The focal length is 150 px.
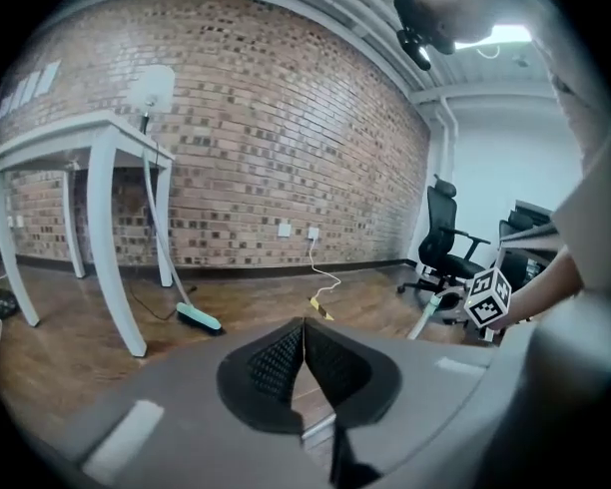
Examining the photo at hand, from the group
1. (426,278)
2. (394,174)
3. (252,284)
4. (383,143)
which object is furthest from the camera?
(426,278)

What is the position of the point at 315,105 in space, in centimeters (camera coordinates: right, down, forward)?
(8.3, -105.1, 88.5)

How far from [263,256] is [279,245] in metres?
0.144

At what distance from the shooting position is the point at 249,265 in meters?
1.039

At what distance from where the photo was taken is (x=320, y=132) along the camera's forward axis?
3.217ft

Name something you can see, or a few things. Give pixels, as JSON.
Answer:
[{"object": "handle", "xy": [424, 318]}, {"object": "office chair", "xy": [448, 238]}]

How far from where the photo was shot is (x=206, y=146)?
26.67 inches

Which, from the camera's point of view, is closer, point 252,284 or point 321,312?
point 321,312

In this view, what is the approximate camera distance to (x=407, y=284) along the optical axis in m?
1.233

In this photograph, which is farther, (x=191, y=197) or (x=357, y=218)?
(x=357, y=218)

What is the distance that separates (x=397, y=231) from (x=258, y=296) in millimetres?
1960

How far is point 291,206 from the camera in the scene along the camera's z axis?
1.060 metres

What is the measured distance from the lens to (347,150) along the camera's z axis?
1.142m

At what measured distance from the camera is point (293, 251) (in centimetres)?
118.6

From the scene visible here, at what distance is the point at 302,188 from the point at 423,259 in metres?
1.225

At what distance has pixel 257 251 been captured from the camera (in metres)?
1.039

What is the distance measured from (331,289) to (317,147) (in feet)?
3.634

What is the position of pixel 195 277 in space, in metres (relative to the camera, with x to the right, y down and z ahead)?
(-0.738, 0.226, 0.858)
